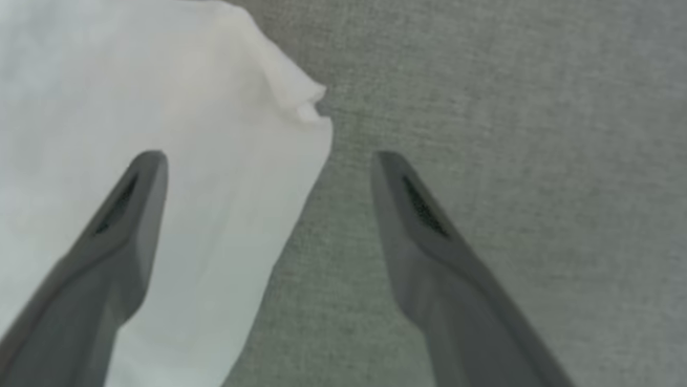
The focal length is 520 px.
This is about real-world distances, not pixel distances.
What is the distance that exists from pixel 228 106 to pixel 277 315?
59 mm

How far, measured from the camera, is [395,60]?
5.39 inches

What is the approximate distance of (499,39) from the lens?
0.144 m

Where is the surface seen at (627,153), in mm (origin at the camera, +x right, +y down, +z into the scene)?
(83, -12, 163)

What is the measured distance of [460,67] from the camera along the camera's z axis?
0.143m

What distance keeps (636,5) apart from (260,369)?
0.149 meters

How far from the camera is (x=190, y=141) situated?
0.118m

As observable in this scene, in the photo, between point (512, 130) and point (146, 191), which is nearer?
point (146, 191)

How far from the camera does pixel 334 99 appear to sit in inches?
5.27

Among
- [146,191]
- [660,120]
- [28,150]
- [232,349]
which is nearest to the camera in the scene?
[146,191]

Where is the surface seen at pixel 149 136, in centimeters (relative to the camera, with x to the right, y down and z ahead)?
(-4.6, -1.3, 11.5)

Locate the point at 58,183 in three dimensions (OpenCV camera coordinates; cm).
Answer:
(-6.6, -0.2, 11.0)

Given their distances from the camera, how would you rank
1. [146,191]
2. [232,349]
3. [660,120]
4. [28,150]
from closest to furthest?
1. [146,191]
2. [28,150]
3. [232,349]
4. [660,120]

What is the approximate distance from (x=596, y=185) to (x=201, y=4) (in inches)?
4.87

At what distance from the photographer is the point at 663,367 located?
18.4 centimetres

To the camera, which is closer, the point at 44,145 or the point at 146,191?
the point at 146,191

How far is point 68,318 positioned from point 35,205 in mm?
56

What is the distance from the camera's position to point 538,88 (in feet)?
0.493

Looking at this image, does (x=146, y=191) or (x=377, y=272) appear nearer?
(x=146, y=191)

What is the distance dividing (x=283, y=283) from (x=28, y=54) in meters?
0.086

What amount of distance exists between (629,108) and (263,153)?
0.110 m

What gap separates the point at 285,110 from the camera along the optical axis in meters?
0.124

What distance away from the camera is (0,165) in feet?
0.345
